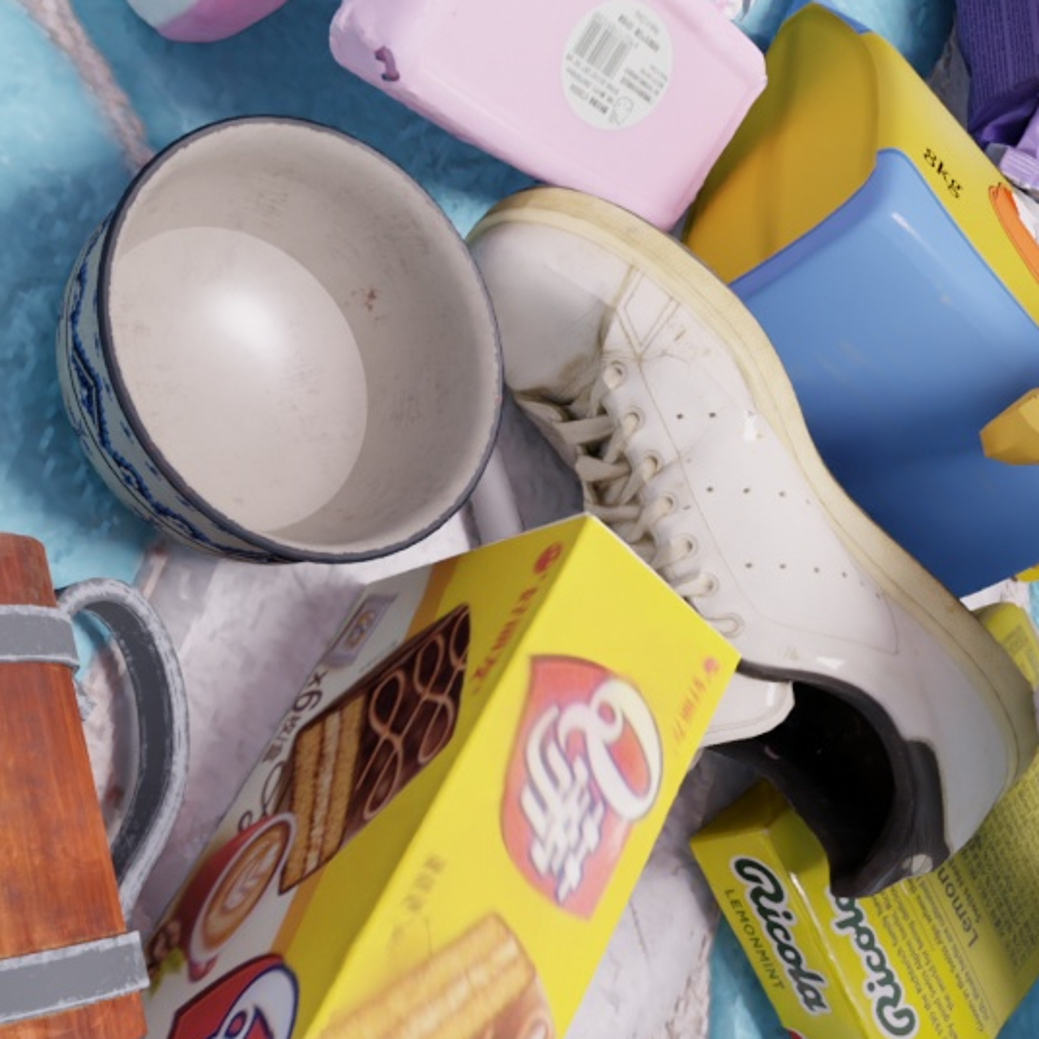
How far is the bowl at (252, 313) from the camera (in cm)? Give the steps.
Edge pixels: (56, 339), (499, 339)
True size ~ 11.7 cm
Size in pixels = 499 - 56 = 443 px
Focal length ~ 1780 px
Depth = focal length * true size / size in pixels = 1780 * 11.7 / 443 = 47.0 cm
